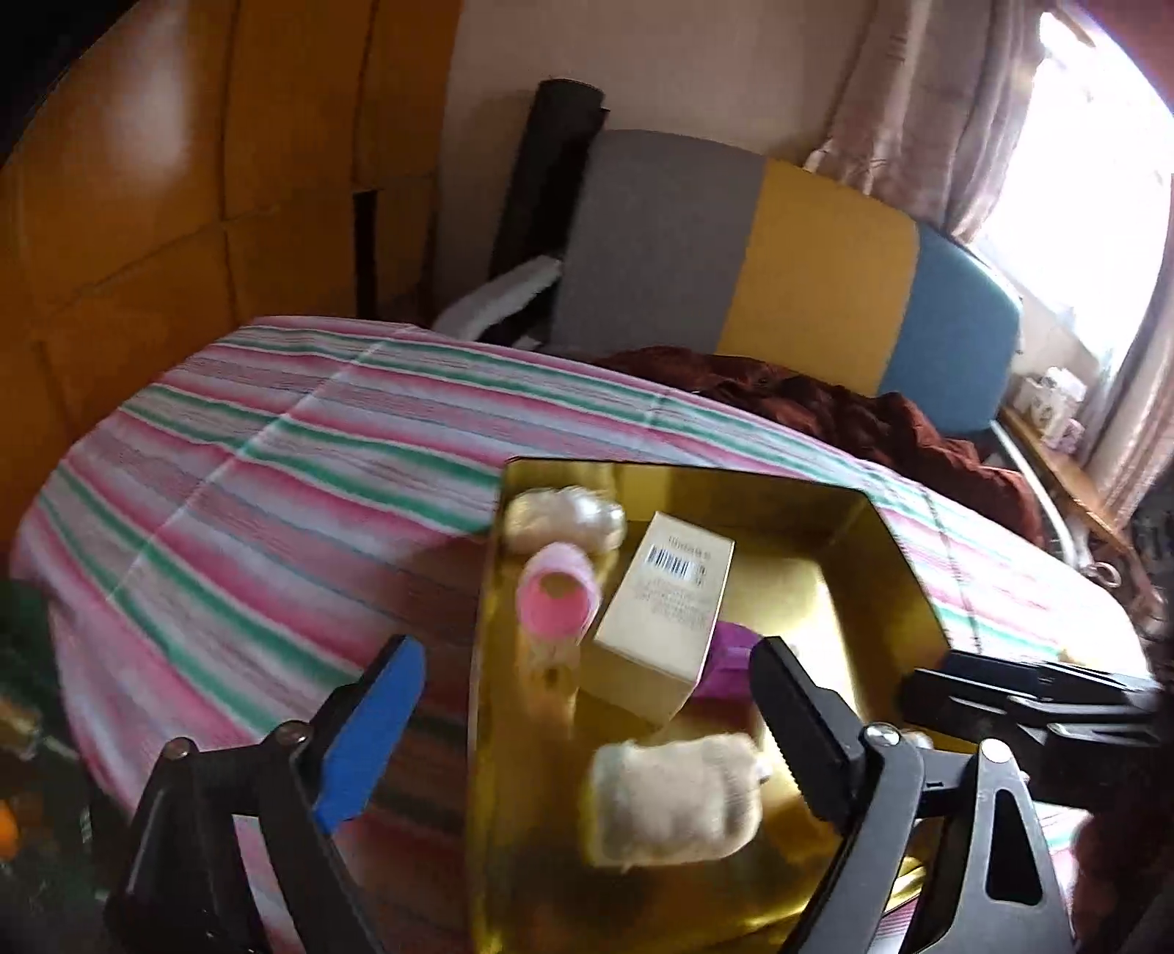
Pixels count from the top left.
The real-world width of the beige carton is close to 2.0 inches.
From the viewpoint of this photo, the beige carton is 8.0 inches away.
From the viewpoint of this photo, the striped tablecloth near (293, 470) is 12.2 inches away.
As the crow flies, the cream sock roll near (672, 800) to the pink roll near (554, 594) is 3.9 inches.
